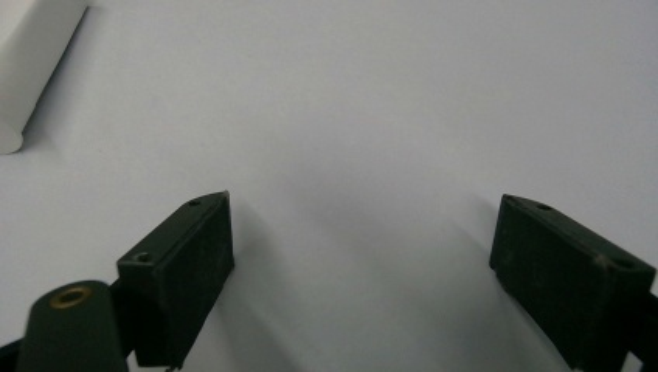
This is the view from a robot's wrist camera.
how far away is the block near (31, 62) from the camera in this shot
Reply in plain English.

Roughly 4.8 in.

How far away from the viewer does the point at (320, 115) sit? Reply in plain English.

5.1 in from the camera.

How far are the point at (519, 251) and the point at (320, 115) from each other? Reply in plain English.

Somewhere around 3.2 in.

Please verify whether the lens is less than 3 in from the point at (84, 47).

No

